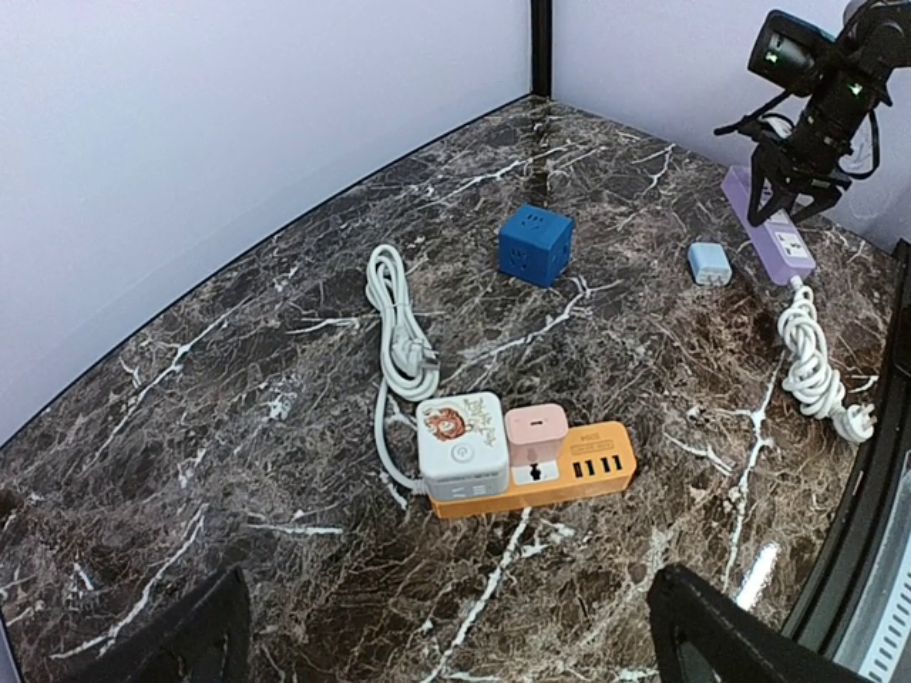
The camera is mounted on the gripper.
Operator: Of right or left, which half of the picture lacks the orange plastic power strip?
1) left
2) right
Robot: 1)
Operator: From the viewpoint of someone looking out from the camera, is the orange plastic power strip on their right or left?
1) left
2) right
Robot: 2)
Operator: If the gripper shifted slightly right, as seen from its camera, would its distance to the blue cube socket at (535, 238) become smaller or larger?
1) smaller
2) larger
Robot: 1)
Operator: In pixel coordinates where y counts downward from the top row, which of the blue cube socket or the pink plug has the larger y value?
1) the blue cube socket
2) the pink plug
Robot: 2)
